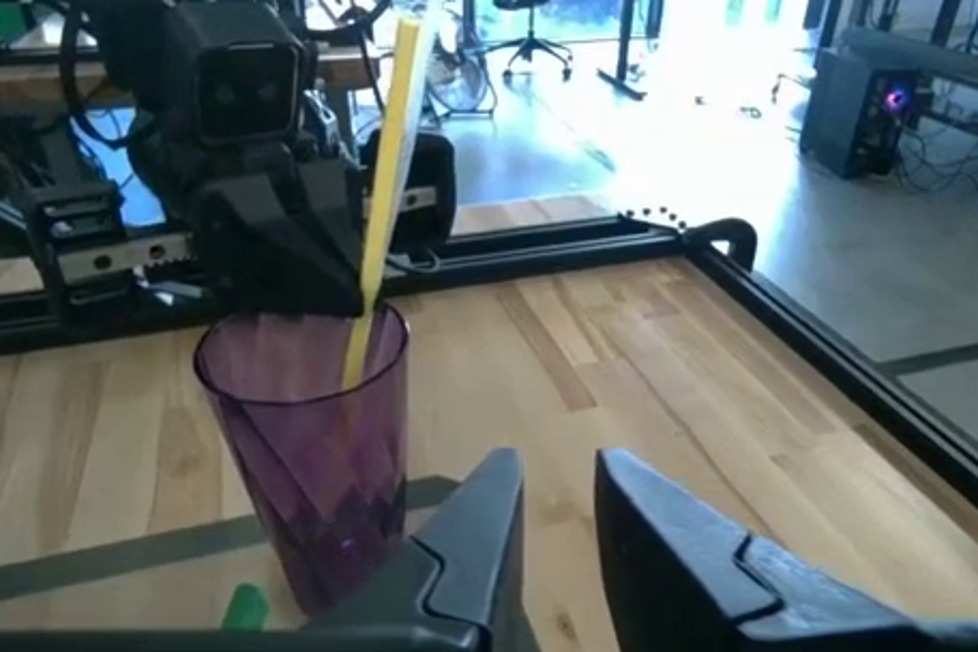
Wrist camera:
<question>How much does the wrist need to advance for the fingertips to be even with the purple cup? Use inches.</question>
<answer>approximately 6.0 inches</answer>
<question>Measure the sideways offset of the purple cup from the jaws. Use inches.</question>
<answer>left: 3.5 inches</answer>
